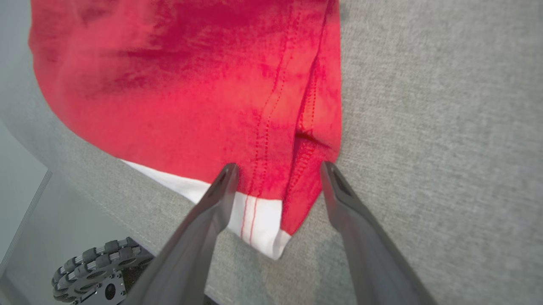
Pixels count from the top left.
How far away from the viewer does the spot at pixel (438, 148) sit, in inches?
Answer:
around 3.2 in
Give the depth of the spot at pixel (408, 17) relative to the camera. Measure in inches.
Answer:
around 3.8 in
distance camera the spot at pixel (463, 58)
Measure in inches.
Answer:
around 3.3 in
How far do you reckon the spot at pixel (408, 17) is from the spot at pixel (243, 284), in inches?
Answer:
around 6.1 in
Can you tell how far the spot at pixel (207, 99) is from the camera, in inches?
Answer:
around 4.6 in
